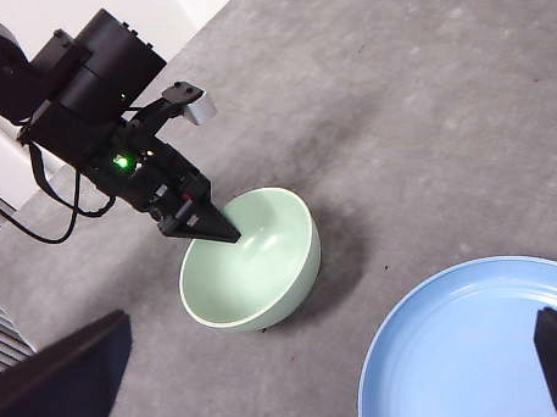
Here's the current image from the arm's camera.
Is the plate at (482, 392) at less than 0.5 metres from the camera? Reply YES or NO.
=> YES
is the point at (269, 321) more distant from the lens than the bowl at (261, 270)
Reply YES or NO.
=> NO
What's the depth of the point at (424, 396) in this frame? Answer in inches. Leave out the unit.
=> 15.2
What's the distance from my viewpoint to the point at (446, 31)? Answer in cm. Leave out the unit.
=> 62.9
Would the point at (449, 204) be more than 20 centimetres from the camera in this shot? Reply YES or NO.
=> YES
